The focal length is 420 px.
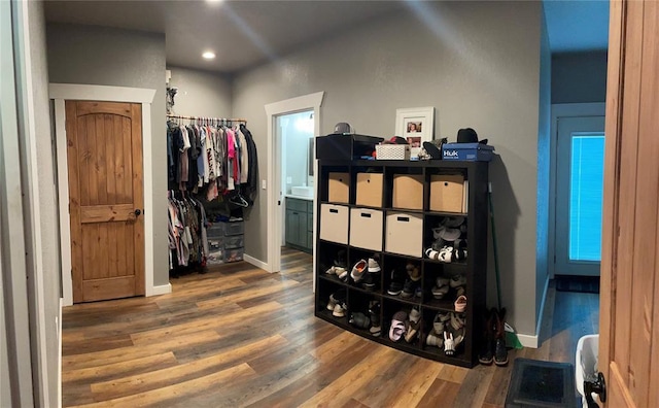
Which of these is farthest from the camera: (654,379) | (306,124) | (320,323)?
(306,124)

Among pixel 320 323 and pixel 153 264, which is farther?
pixel 153 264

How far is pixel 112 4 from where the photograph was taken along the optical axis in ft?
11.5

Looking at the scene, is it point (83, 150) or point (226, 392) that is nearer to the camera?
point (226, 392)

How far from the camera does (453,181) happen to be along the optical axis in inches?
116

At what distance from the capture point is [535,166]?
3047 millimetres

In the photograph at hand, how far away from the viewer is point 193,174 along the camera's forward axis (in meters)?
5.13

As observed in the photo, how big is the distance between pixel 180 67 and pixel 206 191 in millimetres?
1670

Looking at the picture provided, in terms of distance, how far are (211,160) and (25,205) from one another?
167 inches

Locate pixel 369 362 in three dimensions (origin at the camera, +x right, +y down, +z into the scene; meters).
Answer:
(0.28, 1.11, 2.98)

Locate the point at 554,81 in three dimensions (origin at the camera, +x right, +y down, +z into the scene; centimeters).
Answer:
(271, -147, 509)

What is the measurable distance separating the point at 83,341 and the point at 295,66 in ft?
10.9

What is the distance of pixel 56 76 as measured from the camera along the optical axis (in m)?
3.89

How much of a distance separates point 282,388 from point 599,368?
201 cm

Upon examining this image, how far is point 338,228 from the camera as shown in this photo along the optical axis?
364cm

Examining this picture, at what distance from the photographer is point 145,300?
4.27 meters

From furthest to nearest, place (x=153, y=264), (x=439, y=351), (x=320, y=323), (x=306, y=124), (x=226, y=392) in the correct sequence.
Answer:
(x=306, y=124) > (x=153, y=264) > (x=320, y=323) > (x=439, y=351) > (x=226, y=392)

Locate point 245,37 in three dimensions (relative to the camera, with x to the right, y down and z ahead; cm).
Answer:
(-86, -170, 431)

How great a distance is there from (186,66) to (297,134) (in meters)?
2.07

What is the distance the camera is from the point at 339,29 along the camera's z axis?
13.3ft

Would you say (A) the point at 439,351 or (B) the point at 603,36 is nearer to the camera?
(A) the point at 439,351

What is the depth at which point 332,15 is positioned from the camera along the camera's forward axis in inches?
145

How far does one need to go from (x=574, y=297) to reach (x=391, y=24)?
3411 mm
